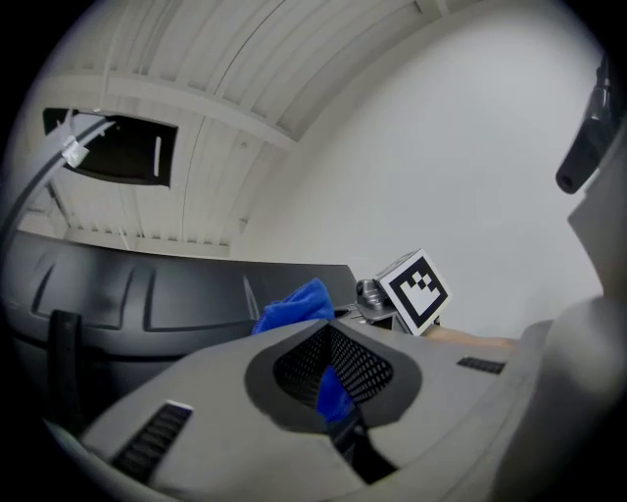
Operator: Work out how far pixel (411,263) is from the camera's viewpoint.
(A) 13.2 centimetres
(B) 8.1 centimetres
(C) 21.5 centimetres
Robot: A
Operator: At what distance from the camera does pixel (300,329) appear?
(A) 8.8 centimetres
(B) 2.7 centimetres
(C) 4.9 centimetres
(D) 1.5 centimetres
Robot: A
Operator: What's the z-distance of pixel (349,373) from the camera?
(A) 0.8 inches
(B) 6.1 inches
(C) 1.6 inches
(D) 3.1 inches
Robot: D
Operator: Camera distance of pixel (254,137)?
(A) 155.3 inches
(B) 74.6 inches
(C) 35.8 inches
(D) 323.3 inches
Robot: C
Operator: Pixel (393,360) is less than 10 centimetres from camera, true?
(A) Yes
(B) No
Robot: A
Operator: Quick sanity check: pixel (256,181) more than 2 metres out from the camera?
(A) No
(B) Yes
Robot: A
